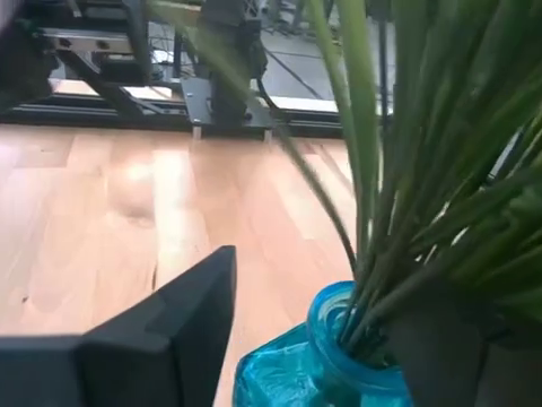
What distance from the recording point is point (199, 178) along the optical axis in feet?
1.427

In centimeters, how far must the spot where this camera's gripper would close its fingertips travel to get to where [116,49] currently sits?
16.5

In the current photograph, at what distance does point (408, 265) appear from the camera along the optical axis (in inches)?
3.50

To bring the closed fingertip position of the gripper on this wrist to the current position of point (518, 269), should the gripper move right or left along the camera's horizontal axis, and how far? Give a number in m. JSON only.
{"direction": "right", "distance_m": 0.046}

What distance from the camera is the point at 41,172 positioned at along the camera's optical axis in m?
0.390

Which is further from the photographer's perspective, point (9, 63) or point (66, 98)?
point (66, 98)

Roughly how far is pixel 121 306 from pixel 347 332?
209mm

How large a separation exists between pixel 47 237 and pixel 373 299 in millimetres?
307

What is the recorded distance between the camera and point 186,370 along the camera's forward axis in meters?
0.061

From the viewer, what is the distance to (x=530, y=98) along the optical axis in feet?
0.236

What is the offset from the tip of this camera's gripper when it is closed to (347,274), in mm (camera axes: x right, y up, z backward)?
(59, -47, -230)

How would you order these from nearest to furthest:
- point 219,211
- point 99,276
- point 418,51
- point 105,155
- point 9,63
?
point 418,51
point 9,63
point 99,276
point 219,211
point 105,155

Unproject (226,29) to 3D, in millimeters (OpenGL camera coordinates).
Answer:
(-55, 216, -454)

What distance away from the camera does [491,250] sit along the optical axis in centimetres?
8.4

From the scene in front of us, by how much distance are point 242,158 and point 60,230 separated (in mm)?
238

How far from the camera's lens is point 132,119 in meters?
0.502

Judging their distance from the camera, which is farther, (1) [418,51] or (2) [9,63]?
(2) [9,63]

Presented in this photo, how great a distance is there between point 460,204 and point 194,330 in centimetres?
6.4

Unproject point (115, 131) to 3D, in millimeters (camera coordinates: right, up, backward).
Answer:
(-209, 97, -493)

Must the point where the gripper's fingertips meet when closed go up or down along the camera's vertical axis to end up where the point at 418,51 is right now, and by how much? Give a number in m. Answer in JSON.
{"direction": "up", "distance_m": 0.050}

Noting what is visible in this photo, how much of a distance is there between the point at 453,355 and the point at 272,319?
8.85 inches

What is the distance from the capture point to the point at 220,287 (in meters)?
0.081

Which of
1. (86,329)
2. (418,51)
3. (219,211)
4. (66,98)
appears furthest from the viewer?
(66,98)

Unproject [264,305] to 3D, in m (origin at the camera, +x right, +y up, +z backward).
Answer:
(-0.005, -0.082, -0.293)

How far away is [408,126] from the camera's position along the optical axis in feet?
0.265

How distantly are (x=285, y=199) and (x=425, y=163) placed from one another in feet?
1.132

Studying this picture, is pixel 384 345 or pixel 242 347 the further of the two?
pixel 242 347
